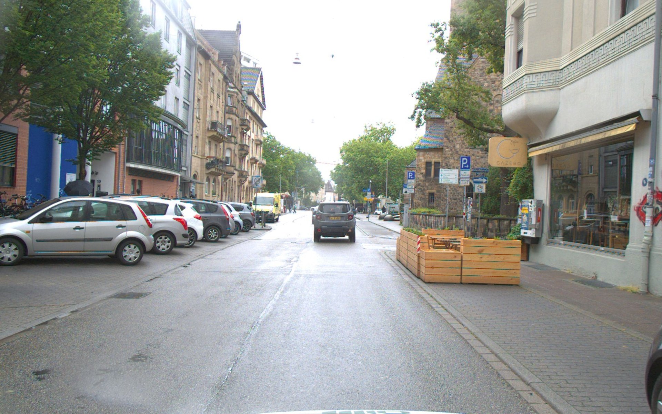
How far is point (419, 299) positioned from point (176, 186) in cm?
4310

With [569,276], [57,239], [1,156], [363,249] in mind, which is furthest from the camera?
[1,156]

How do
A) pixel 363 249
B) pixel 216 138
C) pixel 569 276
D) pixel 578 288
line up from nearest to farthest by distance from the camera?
pixel 578 288
pixel 569 276
pixel 363 249
pixel 216 138

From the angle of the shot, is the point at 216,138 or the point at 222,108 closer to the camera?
the point at 216,138

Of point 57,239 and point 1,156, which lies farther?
point 1,156

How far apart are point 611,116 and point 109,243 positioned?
456 inches

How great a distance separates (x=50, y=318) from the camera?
298 inches

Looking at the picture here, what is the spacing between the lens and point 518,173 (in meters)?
17.1

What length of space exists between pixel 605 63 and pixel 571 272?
186 inches

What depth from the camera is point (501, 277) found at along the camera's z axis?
11.5 meters

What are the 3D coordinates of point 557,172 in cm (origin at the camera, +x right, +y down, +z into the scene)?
(624, -84, 1570)

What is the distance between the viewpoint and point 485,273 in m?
11.5

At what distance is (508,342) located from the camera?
648 centimetres

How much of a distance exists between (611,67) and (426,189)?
4054cm

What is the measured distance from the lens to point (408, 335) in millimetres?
6745

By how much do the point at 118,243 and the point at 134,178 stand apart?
27.8 m

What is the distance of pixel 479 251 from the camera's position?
37.6 ft

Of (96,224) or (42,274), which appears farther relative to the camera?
(96,224)

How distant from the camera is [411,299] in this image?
9.44 m

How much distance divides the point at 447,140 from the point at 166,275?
4052 centimetres

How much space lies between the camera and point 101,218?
41.8 ft

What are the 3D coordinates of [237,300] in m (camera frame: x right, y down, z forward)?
(-1.65, 1.53, 9.26)

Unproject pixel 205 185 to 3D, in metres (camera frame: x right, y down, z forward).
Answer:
(-13.88, -1.86, 59.03)
